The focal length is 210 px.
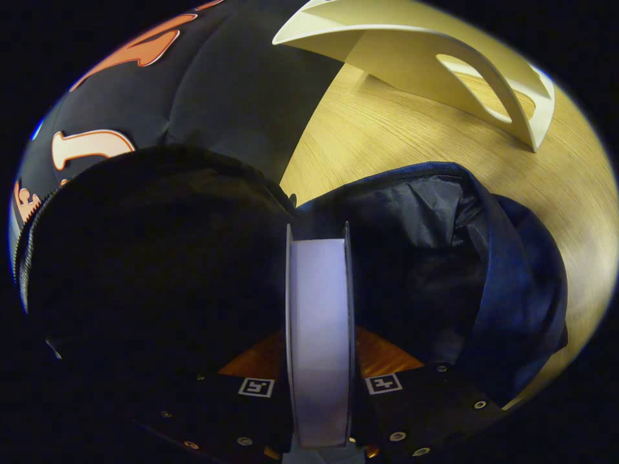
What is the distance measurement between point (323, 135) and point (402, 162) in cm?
22.5

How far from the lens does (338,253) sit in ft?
0.418

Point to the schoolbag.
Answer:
[478, 270]

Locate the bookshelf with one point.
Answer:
(445, 84)

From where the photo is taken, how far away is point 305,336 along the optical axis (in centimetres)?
10.5

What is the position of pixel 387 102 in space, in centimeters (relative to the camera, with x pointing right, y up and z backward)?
(10.8, 20.6, -22.0)

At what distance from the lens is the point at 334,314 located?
4.37 inches

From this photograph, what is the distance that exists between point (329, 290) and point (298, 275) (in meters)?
0.021

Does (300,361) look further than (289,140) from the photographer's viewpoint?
No

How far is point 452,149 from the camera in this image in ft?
0.492

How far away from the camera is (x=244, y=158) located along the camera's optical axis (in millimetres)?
445

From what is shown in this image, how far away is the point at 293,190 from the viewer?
1.608 feet

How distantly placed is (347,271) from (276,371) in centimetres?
7.7

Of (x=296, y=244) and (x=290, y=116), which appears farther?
(x=290, y=116)

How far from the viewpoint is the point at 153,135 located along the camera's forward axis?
0.275 m

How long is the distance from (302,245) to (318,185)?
279mm

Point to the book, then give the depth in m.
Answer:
(320, 335), 0.105 m

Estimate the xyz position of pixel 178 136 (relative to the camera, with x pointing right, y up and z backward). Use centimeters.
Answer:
(-26.3, 22.1, -31.2)

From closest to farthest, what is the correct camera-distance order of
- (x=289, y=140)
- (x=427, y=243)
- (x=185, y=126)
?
(x=427, y=243) < (x=185, y=126) < (x=289, y=140)

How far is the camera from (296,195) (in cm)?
47.3
